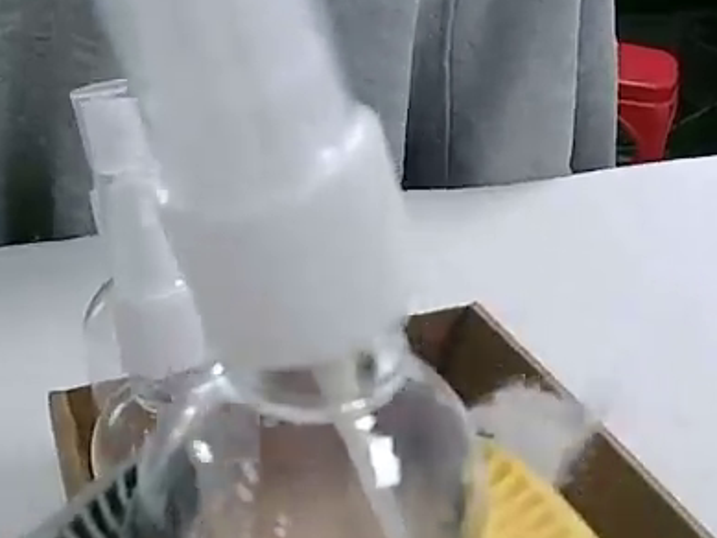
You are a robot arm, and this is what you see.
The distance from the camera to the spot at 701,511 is 31.0 centimeters.
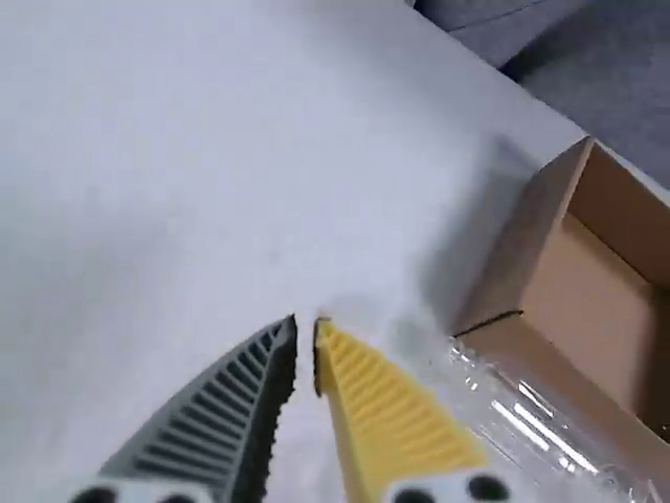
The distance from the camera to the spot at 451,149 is 33.1 centimeters.
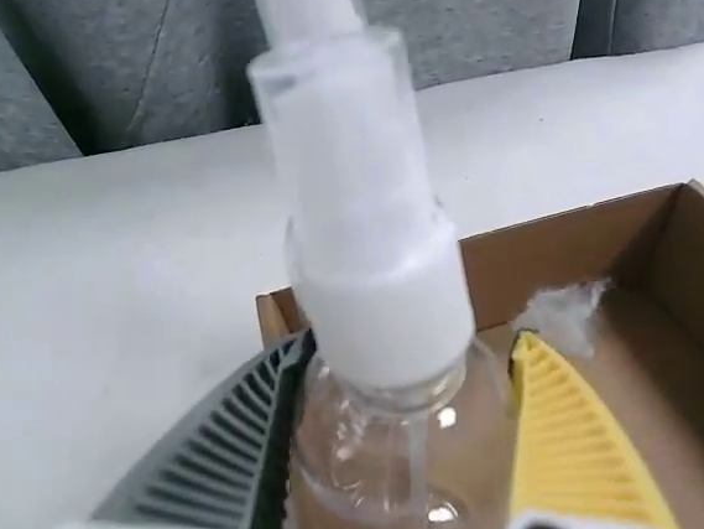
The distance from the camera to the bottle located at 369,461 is 10.7 centimeters.
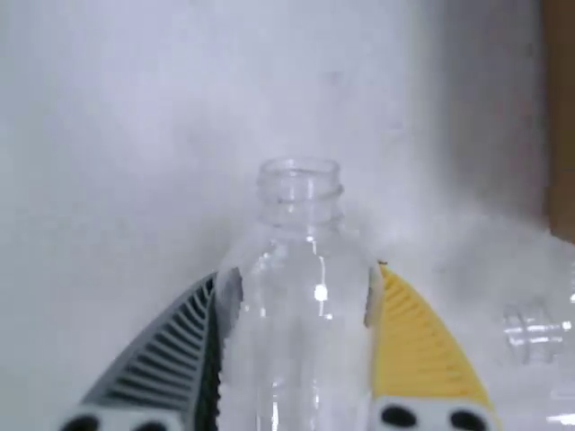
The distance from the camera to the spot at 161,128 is 13.1 centimeters.
